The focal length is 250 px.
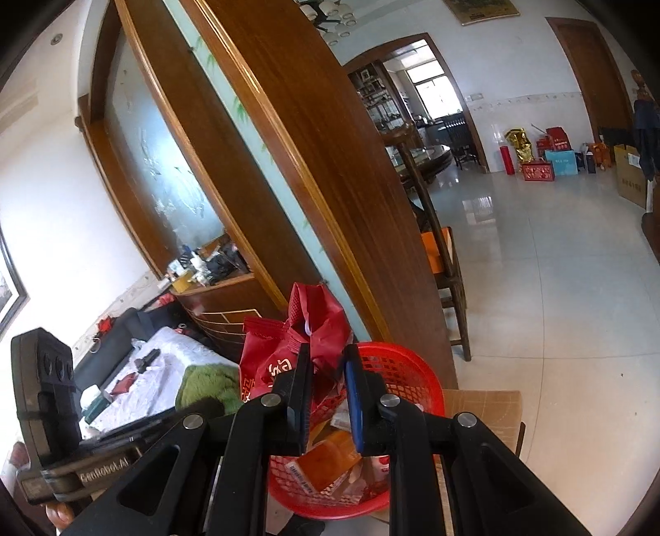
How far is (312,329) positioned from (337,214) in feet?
0.925

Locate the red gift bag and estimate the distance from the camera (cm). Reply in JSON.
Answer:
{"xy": [289, 351], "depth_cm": 12.9}

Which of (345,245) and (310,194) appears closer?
(310,194)

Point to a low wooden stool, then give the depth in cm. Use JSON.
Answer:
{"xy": [491, 406], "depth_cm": 31.0}

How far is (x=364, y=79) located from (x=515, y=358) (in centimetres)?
419.5

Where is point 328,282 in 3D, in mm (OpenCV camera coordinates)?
(8, -9, 694)

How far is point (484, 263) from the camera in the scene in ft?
4.965

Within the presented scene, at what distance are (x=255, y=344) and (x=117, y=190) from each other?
175.7cm

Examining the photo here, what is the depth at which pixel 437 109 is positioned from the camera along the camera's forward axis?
3199 mm

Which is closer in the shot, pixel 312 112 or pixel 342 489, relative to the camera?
pixel 342 489

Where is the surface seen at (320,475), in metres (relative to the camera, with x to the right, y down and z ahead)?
(-0.005, 0.208, 0.221)

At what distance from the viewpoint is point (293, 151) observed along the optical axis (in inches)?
12.29

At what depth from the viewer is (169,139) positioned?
0.664 metres

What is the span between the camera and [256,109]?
0.938ft

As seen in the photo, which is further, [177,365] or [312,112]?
[177,365]

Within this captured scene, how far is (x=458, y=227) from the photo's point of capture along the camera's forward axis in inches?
81.76

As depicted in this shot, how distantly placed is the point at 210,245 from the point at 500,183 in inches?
125.79

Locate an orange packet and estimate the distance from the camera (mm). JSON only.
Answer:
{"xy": [330, 454], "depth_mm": 252}

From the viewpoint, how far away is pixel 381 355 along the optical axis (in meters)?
0.297

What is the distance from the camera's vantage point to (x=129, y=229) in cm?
129.4
